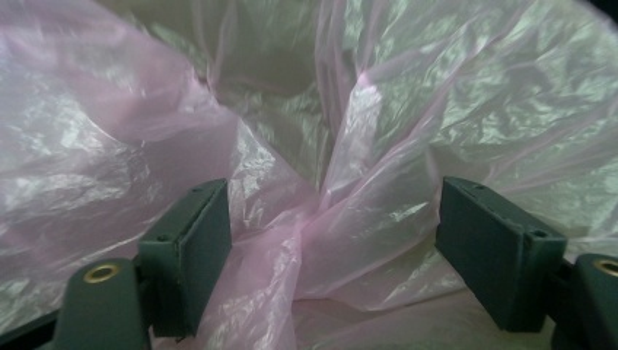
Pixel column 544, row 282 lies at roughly 67 mm from the camera.
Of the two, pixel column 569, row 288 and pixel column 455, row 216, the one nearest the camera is pixel column 569, row 288.
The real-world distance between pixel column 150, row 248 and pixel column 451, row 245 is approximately 80 mm.
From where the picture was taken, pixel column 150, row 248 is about 64 mm away.
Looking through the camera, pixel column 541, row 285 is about 67 mm away.
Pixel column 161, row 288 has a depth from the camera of 66 mm.
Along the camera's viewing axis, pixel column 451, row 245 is 94 mm out.
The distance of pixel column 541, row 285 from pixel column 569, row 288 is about 6 mm.
